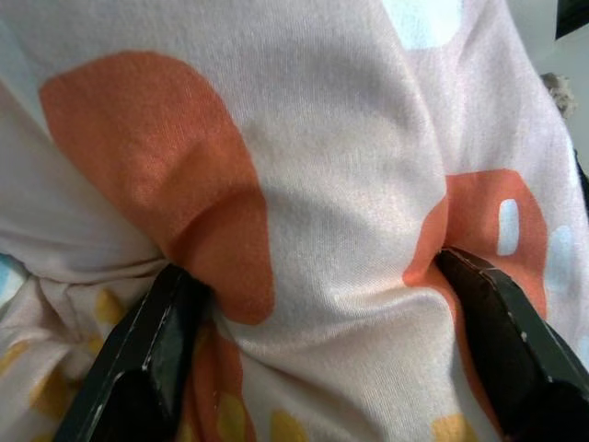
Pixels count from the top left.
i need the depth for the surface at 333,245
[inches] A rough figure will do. 3 inches
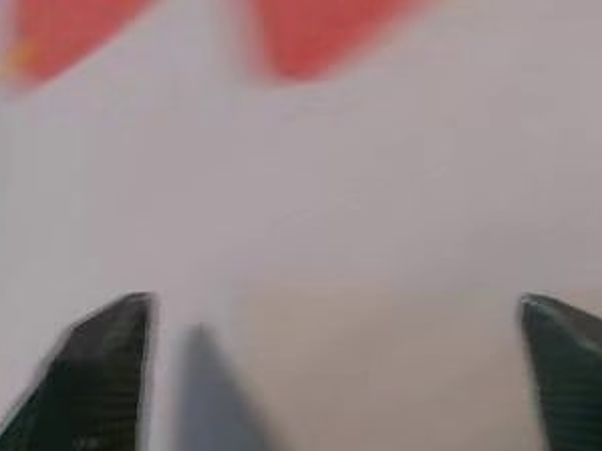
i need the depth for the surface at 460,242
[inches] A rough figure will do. 5 inches
